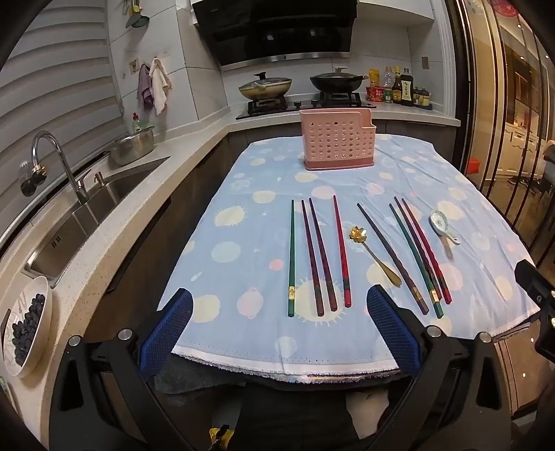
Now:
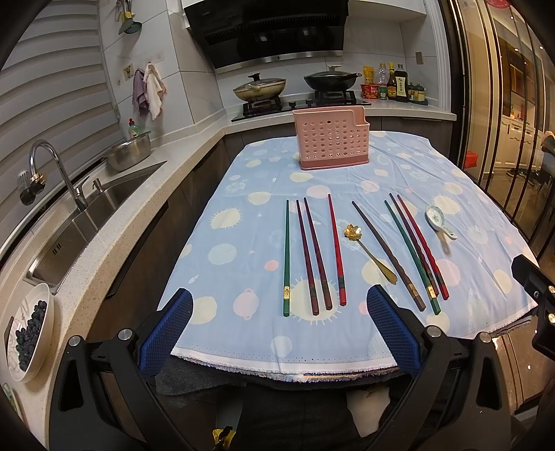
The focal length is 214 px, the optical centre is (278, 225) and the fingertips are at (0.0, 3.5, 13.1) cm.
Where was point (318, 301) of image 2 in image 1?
[323, 302]
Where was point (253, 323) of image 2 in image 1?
[257, 322]
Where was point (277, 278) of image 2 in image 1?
[282, 278]
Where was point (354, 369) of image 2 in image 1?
[358, 371]
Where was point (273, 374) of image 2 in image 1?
[277, 375]
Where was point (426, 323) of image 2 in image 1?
[427, 324]
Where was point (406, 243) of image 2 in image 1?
[410, 246]
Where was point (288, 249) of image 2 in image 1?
[293, 249]
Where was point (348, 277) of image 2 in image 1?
[353, 278]
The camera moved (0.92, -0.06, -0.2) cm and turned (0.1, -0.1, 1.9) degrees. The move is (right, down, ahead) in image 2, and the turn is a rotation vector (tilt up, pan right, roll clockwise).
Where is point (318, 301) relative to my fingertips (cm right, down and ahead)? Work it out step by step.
Match in image 1: (323, 302)
Lens distortion: small
With the camera's turn undone = (323, 302) rotated by (-0.1, 0.1, -1.9) degrees = (326, 301)
Disparity in x = 326 − 318 = 8 px, too small to triangulate
Depth ≈ 23.9 cm
Right of the camera ≈ 4.8 cm
Down from the camera ≈ 9.1 cm
From the fingertips = (right, down, depth) − fingertips = (4.8, 9.1, 23.9) − (0.0, 3.5, 13.1) = (4.8, 5.6, 10.8) cm
Between the fingers? no
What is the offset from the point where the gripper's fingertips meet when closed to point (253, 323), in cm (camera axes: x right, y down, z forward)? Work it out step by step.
Match in image 1: (257, 322)
Lens distortion: small
With the camera's turn undone = (257, 322) rotated by (-0.1, 0.1, -1.9) degrees = (261, 323)
Disparity in x = 261 − 253 = 8 px, too small to triangulate
Depth ≈ 23.0 cm
Right of the camera ≈ -2.9 cm
Down from the camera ≈ 11.5 cm
From the fingertips = (right, down, depth) − fingertips = (-2.9, 11.5, 23.0) − (0.0, 3.5, 13.1) = (-2.9, 8.0, 9.9) cm
Between the fingers? no
